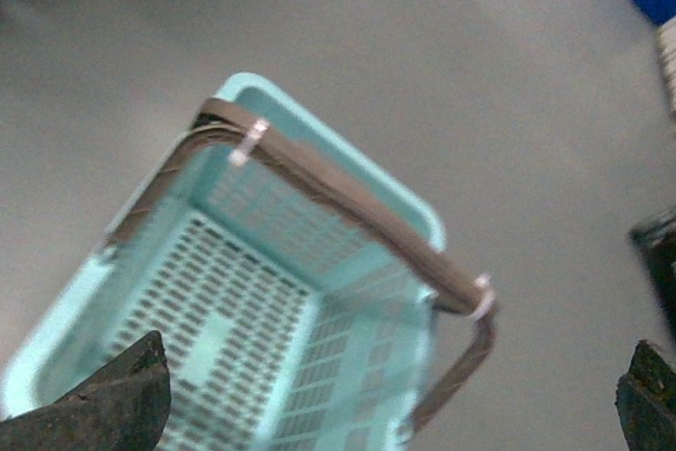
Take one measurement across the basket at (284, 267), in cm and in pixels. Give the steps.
True size ≈ 28.4 cm
Opposite edges: (110, 228), (405, 439)
Size in pixels = √((405 − 110)² + (439 − 228)²) = 363 px
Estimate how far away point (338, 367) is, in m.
0.60
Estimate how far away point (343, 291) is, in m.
0.68
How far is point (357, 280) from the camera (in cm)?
66.8
